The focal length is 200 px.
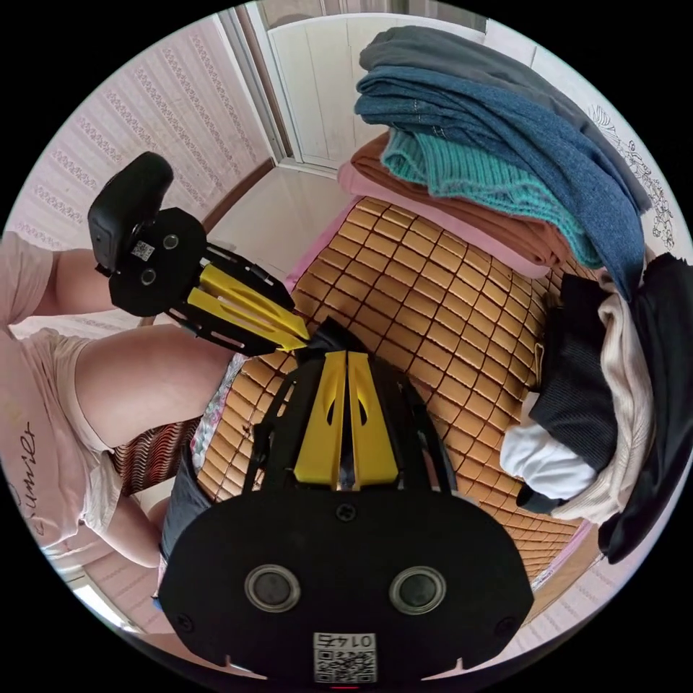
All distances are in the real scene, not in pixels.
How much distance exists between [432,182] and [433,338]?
0.436 ft

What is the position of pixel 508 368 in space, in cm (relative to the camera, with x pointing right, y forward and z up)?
(16.9, 17.1, -1.7)

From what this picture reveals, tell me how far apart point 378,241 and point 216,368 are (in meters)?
0.23

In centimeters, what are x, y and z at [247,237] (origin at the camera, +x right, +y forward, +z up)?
(-41.5, 69.9, 47.4)

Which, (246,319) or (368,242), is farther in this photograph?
(368,242)

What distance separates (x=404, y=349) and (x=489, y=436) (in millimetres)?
129

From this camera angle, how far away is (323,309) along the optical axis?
188mm

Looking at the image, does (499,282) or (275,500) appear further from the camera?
(499,282)

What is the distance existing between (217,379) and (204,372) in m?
0.02

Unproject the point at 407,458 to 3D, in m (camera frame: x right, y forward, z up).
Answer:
(0.020, 0.061, -0.036)

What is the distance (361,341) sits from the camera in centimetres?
18.2

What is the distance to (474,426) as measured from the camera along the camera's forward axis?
16.7 cm

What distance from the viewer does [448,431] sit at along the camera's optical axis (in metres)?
0.17

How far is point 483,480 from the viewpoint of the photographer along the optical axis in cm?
16.1

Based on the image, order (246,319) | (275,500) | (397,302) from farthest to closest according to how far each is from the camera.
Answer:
(397,302), (246,319), (275,500)

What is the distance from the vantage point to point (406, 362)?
0.585ft

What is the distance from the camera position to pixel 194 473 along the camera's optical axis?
0.18 m

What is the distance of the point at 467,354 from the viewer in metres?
0.17

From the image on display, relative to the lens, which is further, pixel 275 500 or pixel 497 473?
pixel 497 473

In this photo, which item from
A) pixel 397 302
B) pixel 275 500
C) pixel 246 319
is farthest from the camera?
pixel 397 302

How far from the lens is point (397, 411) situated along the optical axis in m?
0.08

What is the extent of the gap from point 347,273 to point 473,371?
6.16 inches

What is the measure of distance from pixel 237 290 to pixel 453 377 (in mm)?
196
